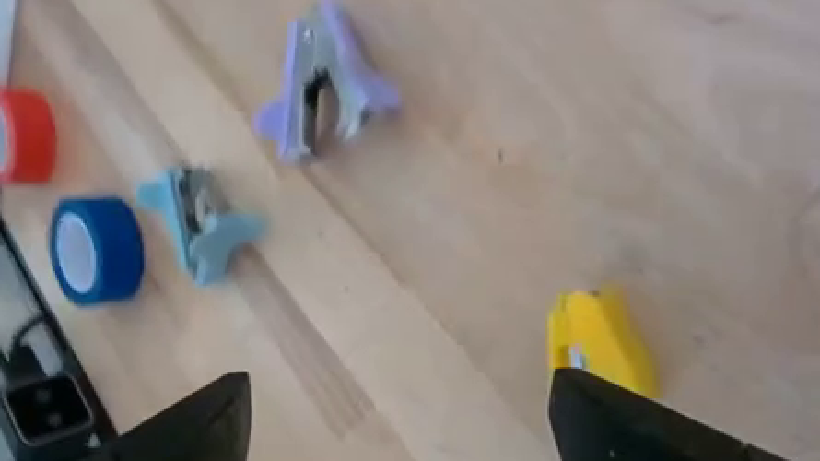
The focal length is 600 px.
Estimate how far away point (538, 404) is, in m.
0.19
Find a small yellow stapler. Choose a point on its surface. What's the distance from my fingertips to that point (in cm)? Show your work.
Where the fingertips would meet: pixel (399, 392), depth ≈ 10.9 cm
Small yellow stapler: pixel (594, 343), depth ≈ 15.8 cm
Ahead = object depth − fingertip depth = 15.8 − 10.9 = 4.9 cm
Right of the fingertips ≈ 5.7 cm
Down from the fingertips ≈ -0.4 cm
Distance = √(ahead² + right² + down²) = √(4.9² + 5.7² + (-0.4)²) = 7.5 cm
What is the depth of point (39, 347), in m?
0.41
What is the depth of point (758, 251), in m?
0.14
